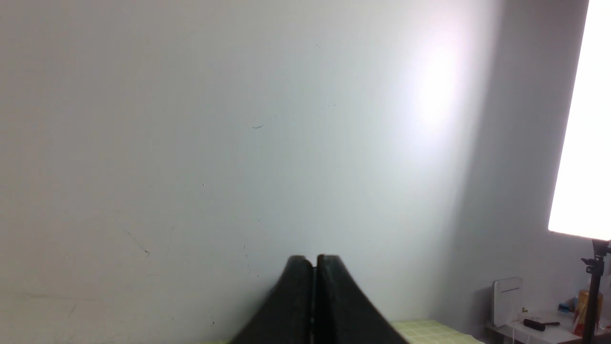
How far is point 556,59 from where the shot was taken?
1369 mm

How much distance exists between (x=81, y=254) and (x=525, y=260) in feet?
4.32

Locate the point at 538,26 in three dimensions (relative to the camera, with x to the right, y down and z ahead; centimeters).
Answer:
(69.3, -45.4, 130.1)

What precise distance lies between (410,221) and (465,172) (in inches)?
9.45

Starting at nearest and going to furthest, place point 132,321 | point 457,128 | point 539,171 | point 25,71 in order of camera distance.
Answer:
point 25,71, point 132,321, point 457,128, point 539,171

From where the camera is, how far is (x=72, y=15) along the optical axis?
2.222ft

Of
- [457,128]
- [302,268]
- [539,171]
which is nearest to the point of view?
[302,268]

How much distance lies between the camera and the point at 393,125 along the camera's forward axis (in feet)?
3.56

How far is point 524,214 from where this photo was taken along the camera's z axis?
1.40m

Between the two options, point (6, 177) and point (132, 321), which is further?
point (132, 321)

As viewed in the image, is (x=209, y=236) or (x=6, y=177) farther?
(x=209, y=236)

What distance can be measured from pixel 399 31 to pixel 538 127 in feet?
2.10

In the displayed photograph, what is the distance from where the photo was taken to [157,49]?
2.463ft

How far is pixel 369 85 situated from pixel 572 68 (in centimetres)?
83.3

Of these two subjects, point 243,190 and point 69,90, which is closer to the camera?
point 69,90

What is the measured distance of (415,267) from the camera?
119.8 cm

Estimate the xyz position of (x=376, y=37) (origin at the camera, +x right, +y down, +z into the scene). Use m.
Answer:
(0.161, -0.325, 1.008)

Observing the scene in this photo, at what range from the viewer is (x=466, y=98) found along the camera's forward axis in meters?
1.20

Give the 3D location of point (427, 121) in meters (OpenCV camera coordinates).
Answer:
(0.318, -0.148, 1.146)

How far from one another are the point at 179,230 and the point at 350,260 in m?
0.44

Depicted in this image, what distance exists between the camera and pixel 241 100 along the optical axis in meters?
0.85

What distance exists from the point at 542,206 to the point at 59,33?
1.44 m

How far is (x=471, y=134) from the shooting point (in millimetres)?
1236
